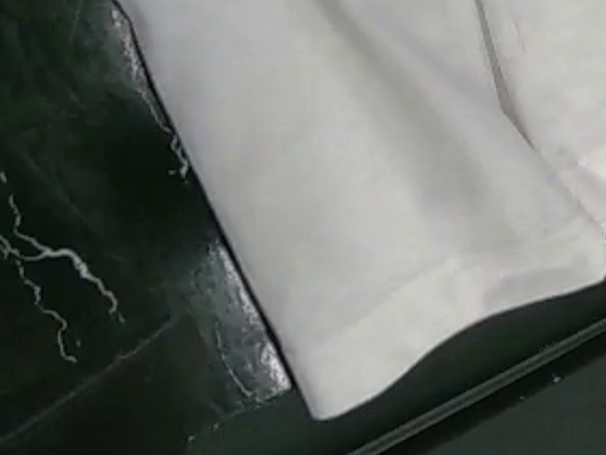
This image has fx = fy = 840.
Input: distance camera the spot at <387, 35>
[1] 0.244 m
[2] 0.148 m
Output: [1]
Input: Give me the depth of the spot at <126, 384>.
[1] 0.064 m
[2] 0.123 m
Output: [2]
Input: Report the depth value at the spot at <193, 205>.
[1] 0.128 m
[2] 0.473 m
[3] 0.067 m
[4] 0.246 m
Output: [4]
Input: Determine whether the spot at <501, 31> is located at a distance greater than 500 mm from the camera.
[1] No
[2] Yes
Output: [1]
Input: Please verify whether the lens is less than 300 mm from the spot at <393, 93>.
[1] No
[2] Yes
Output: [2]
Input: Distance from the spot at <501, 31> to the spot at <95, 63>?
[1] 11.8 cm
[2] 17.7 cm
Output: [1]
